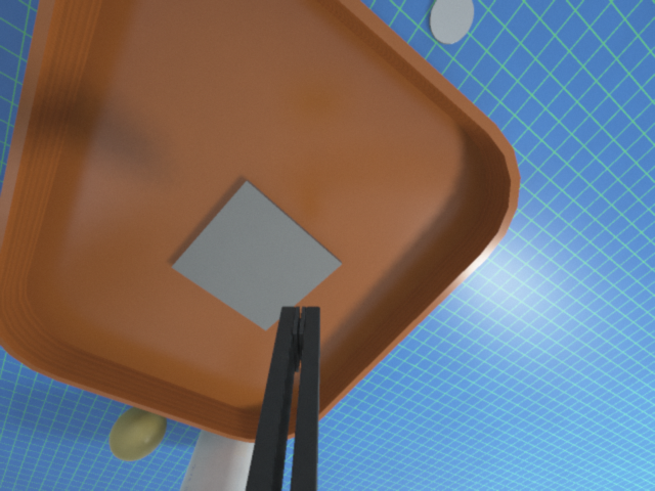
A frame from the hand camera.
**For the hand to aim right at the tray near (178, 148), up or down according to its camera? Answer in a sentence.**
Aiming the end effector at the tray requires, in the camera image, a move up.

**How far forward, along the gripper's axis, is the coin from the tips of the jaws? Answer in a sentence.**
The axial distance from the jaws to the coin is 8.8 cm.

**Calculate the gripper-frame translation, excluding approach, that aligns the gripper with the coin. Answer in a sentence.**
In its own frame, the gripper should go toward the coin by 7.5 cm right and 12.4 cm up.

